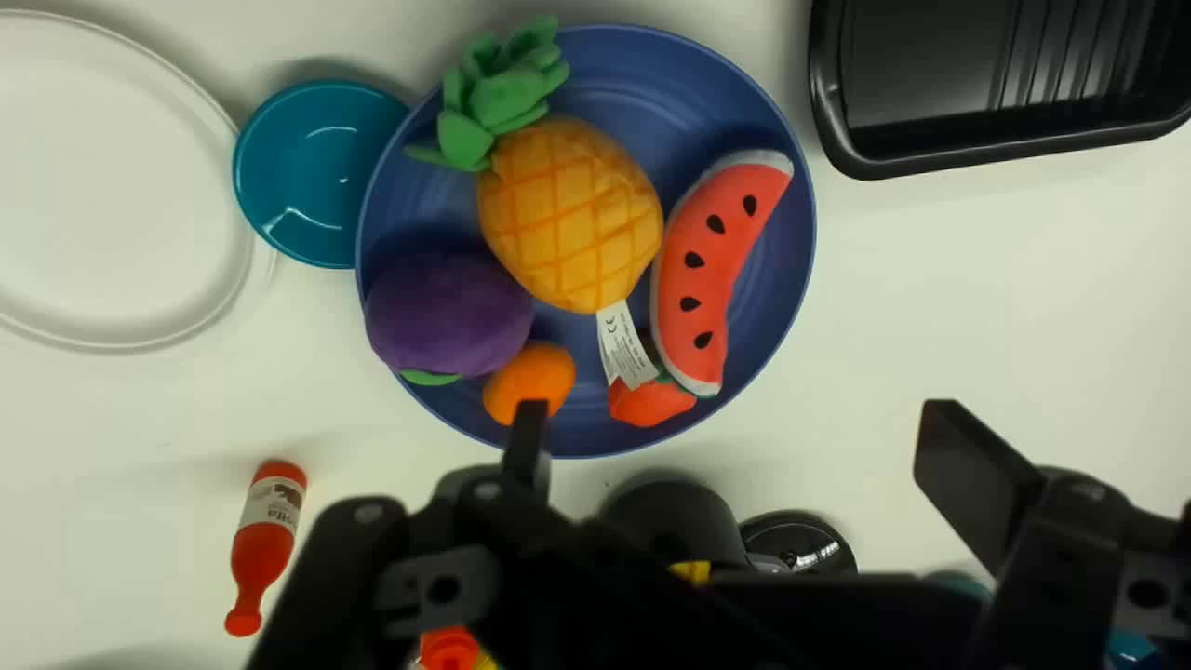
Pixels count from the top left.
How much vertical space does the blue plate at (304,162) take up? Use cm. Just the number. 2.1
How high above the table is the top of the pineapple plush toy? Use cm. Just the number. 8.3
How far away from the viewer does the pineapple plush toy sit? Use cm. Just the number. 30.1
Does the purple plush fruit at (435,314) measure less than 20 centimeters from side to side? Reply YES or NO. YES.
